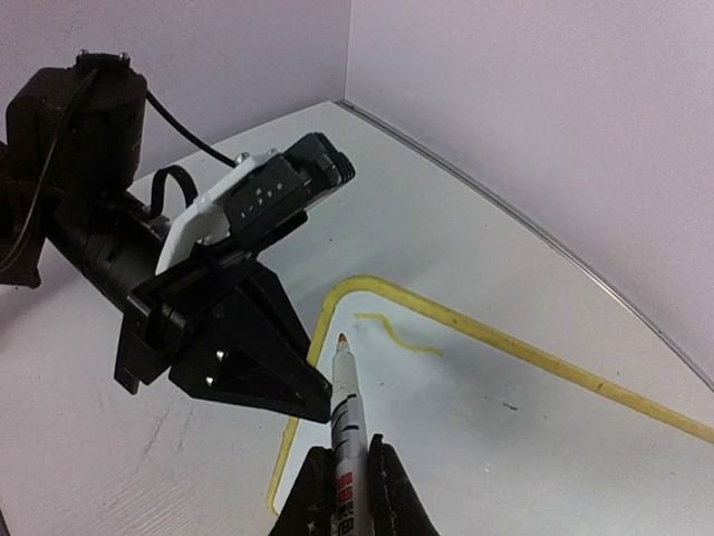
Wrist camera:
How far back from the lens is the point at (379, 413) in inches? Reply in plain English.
Roughly 7.1 inches from the viewpoint.
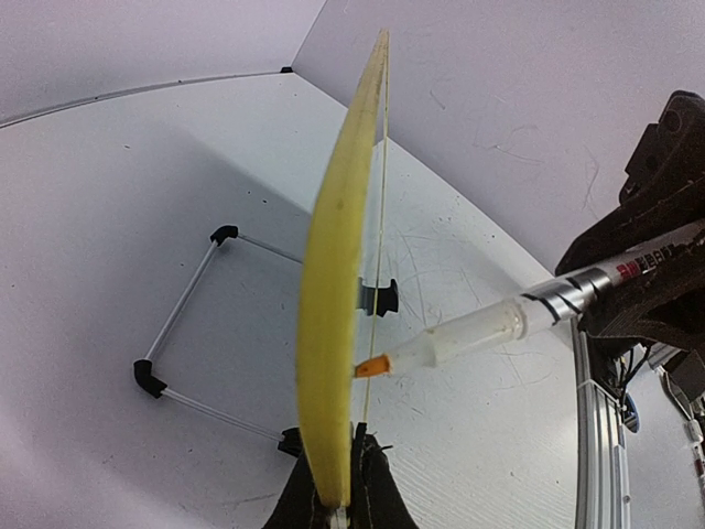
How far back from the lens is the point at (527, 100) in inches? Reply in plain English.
Roughly 23.0 inches from the viewpoint.
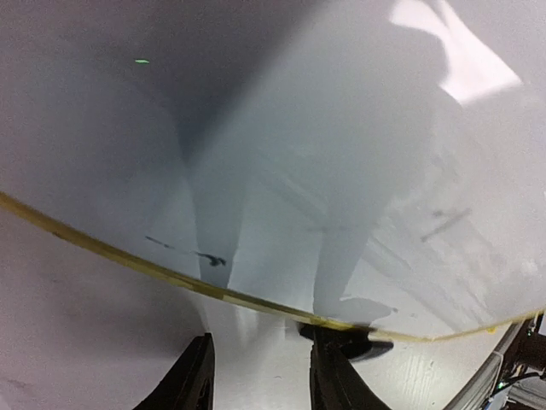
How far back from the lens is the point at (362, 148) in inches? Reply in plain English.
Roughly 4.1 inches from the viewpoint.
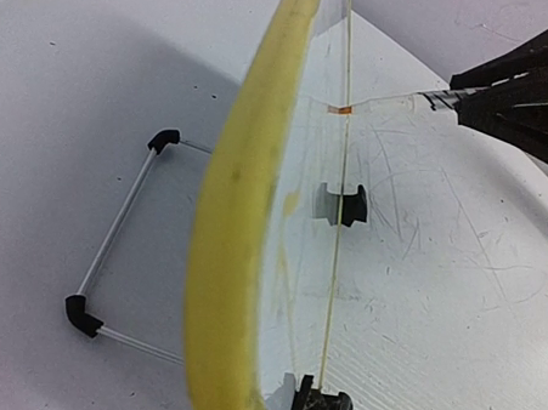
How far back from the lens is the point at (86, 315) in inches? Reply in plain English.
Roughly 8.3 inches from the viewpoint.
